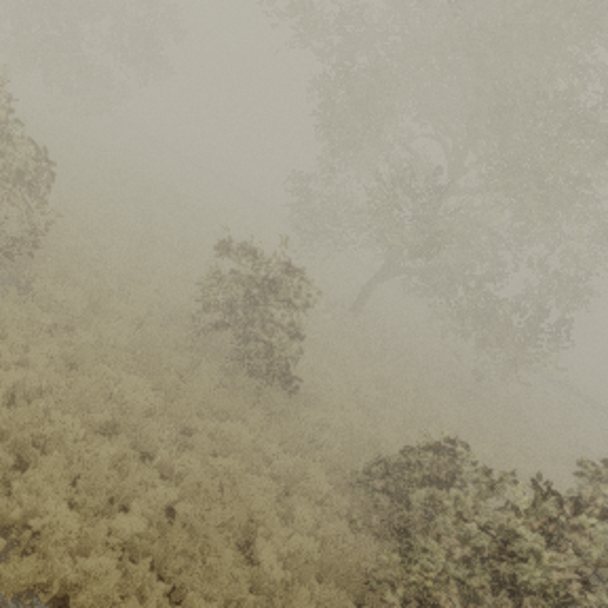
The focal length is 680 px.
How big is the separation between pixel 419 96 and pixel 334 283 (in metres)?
8.10

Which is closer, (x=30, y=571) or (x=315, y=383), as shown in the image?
(x=30, y=571)

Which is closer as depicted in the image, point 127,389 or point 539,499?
point 539,499

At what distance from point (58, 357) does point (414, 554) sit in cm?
620

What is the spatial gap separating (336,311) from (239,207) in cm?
1877

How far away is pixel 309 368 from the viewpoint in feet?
56.4

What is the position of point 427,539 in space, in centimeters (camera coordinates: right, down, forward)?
(159, 312, 903)

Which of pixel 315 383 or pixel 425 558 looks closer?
pixel 425 558

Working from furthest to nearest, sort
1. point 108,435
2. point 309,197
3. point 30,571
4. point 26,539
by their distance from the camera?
1. point 309,197
2. point 108,435
3. point 26,539
4. point 30,571

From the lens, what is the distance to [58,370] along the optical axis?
34.8ft

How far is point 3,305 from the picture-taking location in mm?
10969

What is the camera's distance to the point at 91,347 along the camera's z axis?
37.5ft

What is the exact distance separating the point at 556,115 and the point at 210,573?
55.6 feet

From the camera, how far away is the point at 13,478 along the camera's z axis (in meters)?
7.51

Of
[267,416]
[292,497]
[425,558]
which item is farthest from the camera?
[267,416]

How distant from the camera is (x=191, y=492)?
29.7 feet

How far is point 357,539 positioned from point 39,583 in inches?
229

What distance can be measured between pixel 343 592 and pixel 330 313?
18499mm

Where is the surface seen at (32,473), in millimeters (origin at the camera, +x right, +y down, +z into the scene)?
(-3211, 1998, 7410)

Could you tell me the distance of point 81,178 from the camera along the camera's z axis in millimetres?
25884

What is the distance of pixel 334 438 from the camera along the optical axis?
47.8 feet
